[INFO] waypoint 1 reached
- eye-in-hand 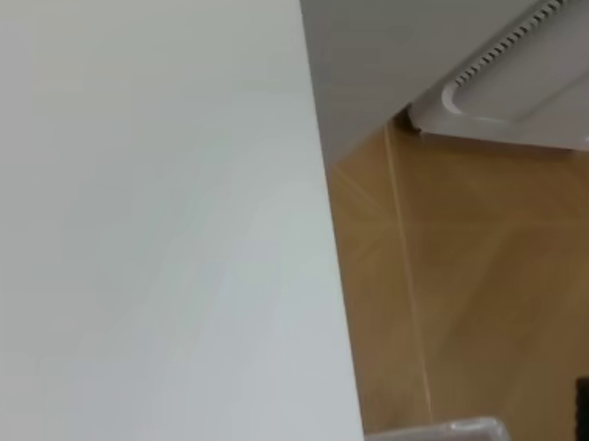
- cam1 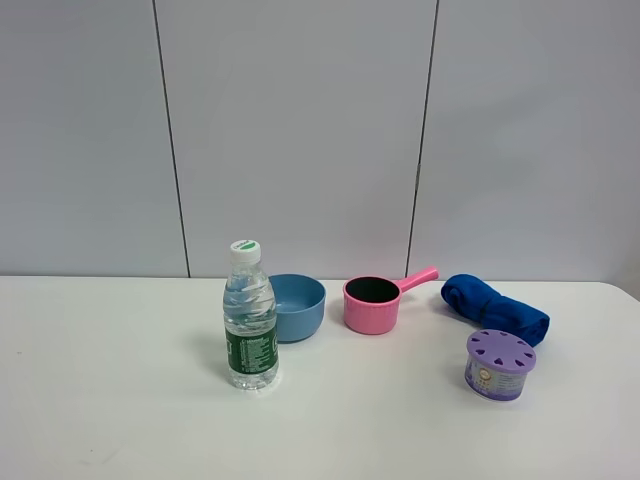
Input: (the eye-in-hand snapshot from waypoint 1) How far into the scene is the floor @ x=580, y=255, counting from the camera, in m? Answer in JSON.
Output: {"result_m": 1.608}
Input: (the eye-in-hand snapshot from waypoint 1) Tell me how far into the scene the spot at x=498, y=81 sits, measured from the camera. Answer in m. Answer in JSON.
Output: {"result_m": 1.320}
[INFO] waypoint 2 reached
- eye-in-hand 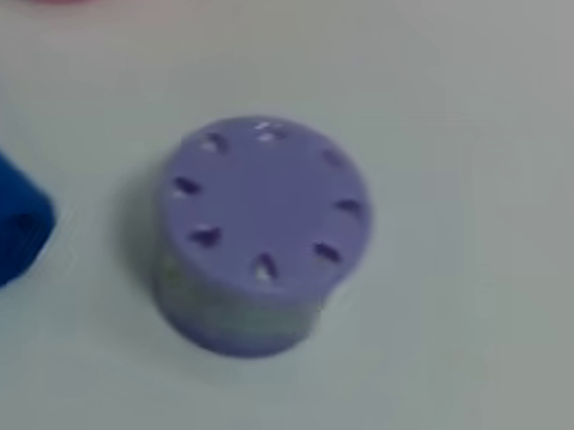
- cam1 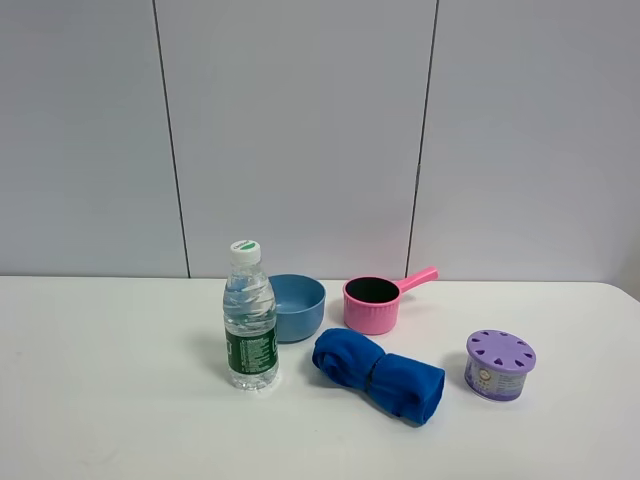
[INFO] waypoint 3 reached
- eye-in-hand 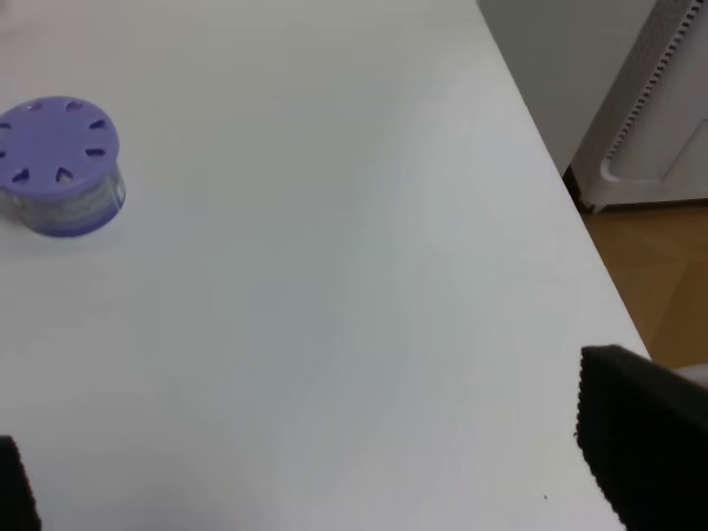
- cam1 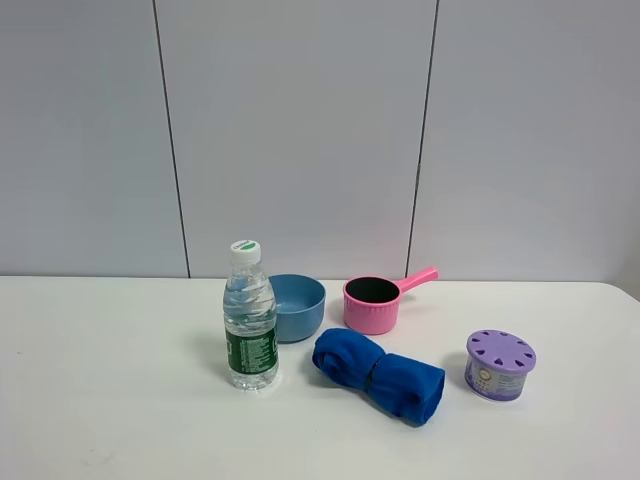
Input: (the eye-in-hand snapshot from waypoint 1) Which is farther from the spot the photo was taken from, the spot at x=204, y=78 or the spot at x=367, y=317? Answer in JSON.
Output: {"result": "spot at x=367, y=317"}
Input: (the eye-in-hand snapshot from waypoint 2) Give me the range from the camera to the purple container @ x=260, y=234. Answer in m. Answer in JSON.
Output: {"result_m": 0.422}
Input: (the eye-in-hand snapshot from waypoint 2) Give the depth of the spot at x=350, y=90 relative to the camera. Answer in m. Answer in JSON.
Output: {"result_m": 0.544}
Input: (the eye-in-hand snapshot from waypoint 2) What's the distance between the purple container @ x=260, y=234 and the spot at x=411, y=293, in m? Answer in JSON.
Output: {"result_m": 0.085}
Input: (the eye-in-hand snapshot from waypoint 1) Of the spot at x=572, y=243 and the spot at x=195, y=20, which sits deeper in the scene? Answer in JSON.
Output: {"result": "spot at x=572, y=243"}
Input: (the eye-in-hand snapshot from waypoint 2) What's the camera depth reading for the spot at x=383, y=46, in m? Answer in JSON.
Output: {"result_m": 0.563}
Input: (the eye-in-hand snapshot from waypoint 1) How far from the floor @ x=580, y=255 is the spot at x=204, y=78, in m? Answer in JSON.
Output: {"result_m": 1.270}
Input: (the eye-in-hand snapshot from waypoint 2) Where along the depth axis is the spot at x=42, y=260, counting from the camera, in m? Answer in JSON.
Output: {"result_m": 0.464}
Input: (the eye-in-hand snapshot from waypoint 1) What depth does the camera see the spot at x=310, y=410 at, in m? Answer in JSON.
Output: {"result_m": 0.429}
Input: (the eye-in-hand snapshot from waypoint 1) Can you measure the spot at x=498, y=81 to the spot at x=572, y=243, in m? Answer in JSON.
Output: {"result_m": 0.418}
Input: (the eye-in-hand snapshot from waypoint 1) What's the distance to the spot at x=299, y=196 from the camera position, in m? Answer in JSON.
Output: {"result_m": 0.459}
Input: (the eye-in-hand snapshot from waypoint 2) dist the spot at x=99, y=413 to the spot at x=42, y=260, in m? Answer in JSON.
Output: {"result_m": 0.065}
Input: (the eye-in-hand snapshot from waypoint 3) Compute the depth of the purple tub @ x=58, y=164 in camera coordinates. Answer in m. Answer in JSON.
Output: {"result_m": 0.366}
